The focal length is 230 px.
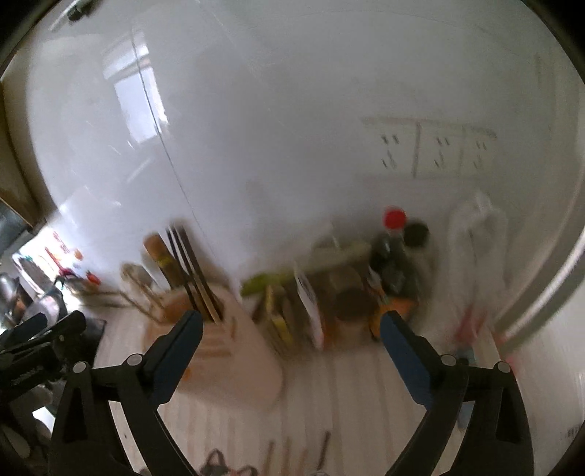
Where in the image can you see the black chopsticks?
(194, 270)

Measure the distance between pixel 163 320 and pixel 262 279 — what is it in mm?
173

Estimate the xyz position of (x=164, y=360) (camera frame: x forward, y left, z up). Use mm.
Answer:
(69, 48, -42)

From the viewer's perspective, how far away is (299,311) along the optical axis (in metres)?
0.363

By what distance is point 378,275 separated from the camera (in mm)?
345

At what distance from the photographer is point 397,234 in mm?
299

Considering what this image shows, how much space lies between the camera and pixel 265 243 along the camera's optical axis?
392 millimetres

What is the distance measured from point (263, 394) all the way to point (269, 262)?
0.723 ft

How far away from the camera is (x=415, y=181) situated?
0.306 metres

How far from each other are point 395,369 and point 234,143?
0.451 meters

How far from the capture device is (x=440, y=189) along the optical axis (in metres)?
0.312

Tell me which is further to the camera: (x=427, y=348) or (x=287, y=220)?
(x=287, y=220)

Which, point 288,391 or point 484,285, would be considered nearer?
point 484,285

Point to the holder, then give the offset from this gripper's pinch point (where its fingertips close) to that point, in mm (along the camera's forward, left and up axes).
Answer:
(233, 340), offset (93, 62, -60)

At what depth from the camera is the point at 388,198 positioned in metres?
0.330

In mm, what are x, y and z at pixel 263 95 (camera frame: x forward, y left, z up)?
(226, 33, 186)

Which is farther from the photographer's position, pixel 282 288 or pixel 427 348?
pixel 282 288

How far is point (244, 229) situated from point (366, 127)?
0.808 ft

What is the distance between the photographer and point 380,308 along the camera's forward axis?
31.7cm
